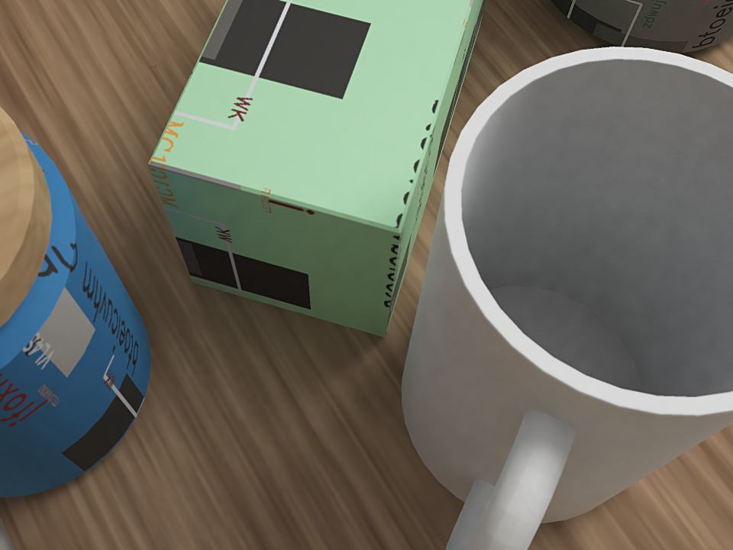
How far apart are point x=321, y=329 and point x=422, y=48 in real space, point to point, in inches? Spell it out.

Four inches.

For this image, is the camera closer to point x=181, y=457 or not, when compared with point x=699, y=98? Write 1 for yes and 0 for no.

0

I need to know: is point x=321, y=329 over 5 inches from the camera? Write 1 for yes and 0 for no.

1

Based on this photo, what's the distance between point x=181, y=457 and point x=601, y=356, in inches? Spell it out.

Five inches.

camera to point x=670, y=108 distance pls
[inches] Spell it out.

Seven inches.

